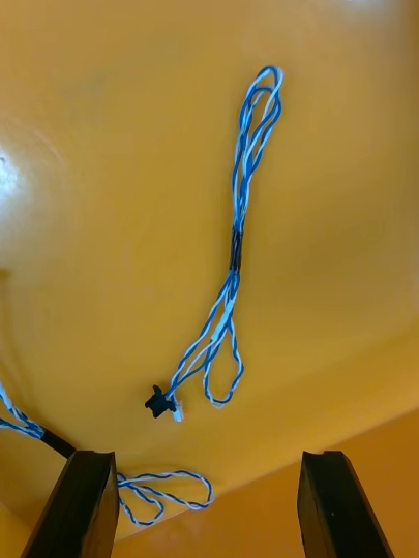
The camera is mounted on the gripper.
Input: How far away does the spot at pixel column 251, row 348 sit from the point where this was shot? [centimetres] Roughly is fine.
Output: Maybe 19 centimetres.
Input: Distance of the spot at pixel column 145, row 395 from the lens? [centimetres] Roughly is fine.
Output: Roughly 20 centimetres from the viewpoint.
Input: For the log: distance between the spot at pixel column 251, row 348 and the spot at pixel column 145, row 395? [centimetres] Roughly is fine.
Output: Roughly 6 centimetres.
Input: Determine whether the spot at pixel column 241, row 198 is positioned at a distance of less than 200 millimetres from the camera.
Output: Yes
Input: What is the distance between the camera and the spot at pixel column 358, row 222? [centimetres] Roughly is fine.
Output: Roughly 17 centimetres.
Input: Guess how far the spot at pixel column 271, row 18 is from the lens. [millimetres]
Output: Approximately 140 millimetres.
